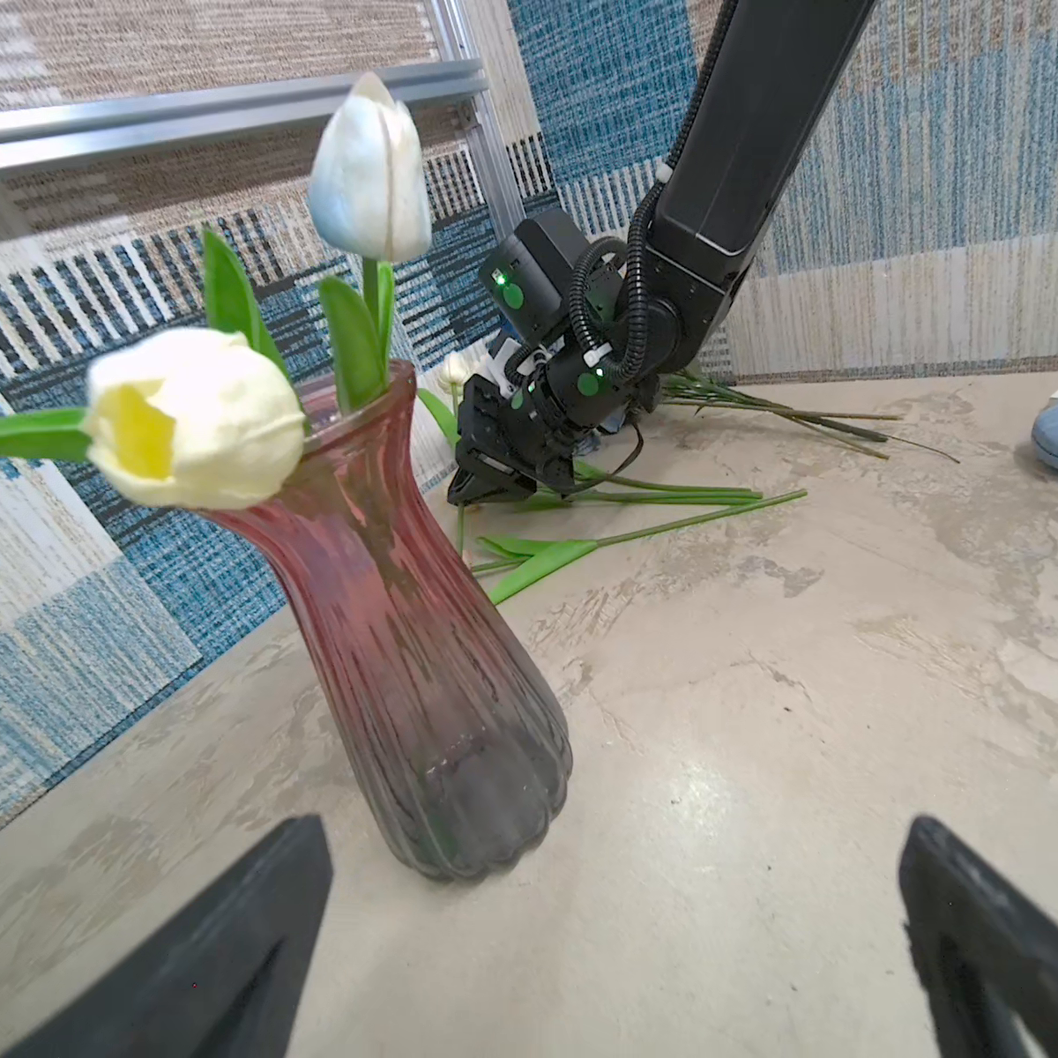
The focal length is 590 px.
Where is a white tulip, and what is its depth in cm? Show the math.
Pixel: (368, 196)
Edge pixels: (310, 177), (423, 161)
Apparent span = √((423 − 310)² + (177 − 161)²) = 114 px
True span ≈ 3.2 cm
Depth = focal length × true span / apparent span = 590 × 3.2 / 114 = 16.6 cm
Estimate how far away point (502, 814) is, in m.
0.273
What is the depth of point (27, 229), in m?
0.444
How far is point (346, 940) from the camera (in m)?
0.281
